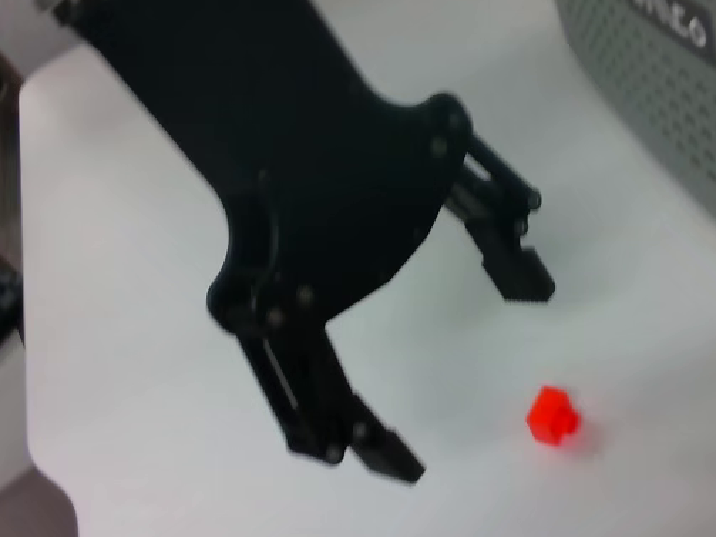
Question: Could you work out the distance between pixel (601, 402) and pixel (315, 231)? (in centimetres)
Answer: Approximately 15.7 centimetres.

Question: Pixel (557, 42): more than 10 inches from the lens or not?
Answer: Yes.

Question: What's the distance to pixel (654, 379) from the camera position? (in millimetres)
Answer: It's about 306 millimetres away.

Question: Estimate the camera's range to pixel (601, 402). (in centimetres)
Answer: The depth is 30.9 centimetres.

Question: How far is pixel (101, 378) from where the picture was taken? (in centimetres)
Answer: I'd estimate 43.3 centimetres.

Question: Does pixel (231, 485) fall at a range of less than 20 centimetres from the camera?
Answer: No.

